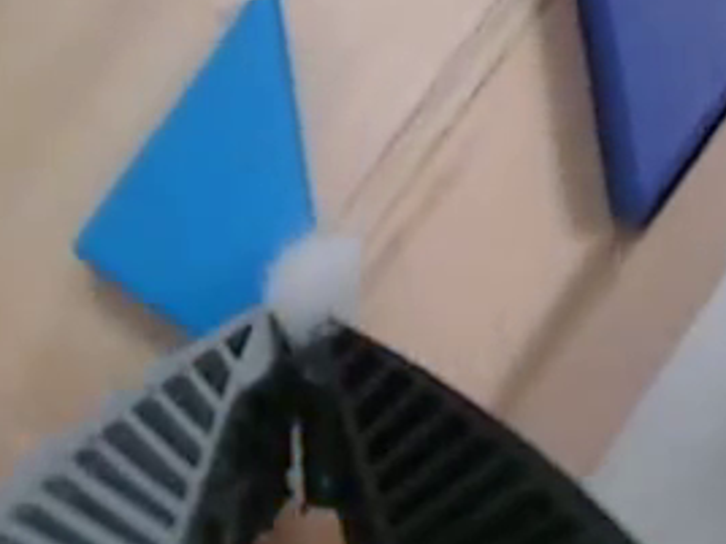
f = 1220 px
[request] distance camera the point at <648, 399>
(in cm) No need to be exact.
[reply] 14 cm.
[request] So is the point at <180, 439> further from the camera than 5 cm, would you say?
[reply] Yes.
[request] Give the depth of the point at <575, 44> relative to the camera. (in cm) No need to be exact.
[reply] 13 cm.
